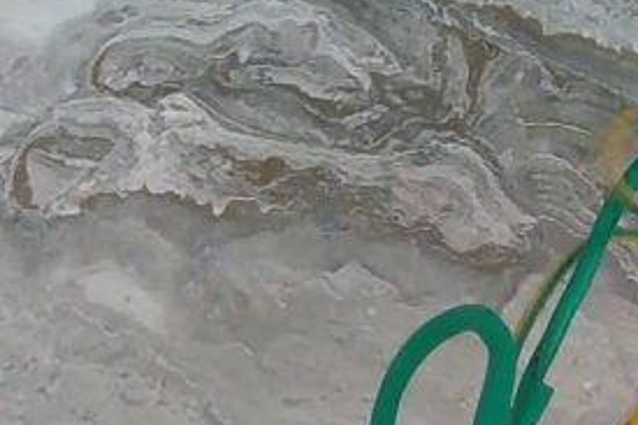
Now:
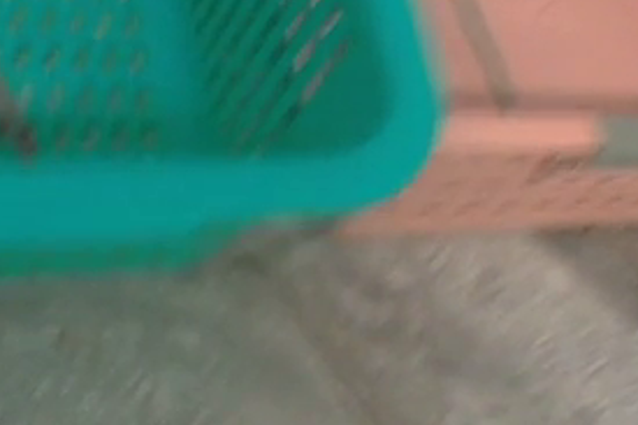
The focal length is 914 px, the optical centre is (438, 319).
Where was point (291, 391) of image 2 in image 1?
out of view
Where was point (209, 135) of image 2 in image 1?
out of view
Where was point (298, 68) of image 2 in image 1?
out of view
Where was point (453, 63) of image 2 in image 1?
out of view
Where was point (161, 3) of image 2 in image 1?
out of view
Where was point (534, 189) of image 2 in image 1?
out of view
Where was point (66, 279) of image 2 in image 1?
out of view
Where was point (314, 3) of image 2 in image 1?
out of view
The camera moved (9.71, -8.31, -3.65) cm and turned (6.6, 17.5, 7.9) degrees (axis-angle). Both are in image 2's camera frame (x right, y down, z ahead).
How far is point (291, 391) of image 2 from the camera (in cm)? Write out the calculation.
Same point in image 1: out of view, so can't triangulate
Estimated depth: about 28.3 cm
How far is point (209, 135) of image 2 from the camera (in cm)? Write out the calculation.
Same point in image 1: out of view, so can't triangulate
Estimated depth: about 29.6 cm
